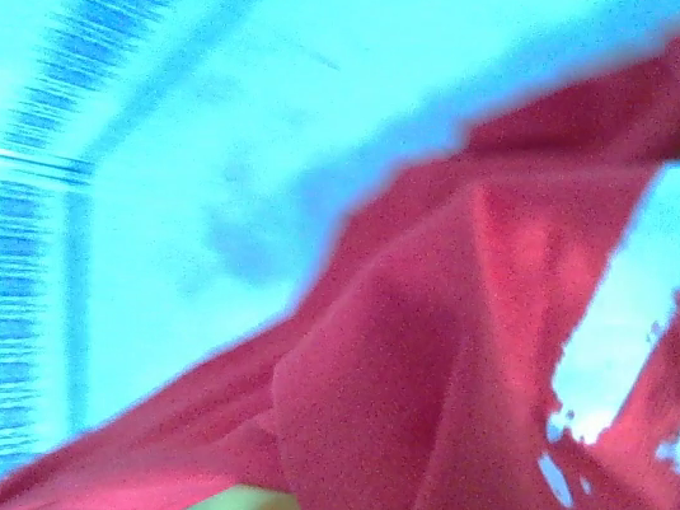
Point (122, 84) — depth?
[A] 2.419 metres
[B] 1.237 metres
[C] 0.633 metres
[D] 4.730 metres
[C]
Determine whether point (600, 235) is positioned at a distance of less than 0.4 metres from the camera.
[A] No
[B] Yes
[B]
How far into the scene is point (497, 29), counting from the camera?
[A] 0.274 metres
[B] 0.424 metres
[A]
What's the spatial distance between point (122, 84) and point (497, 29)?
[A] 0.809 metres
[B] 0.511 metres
[B]
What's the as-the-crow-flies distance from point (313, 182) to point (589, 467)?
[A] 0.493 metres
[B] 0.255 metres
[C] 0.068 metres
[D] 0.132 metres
[B]
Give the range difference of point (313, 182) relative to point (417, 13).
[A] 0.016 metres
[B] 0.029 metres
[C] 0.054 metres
[C]
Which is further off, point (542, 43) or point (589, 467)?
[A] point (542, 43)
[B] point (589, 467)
[A]
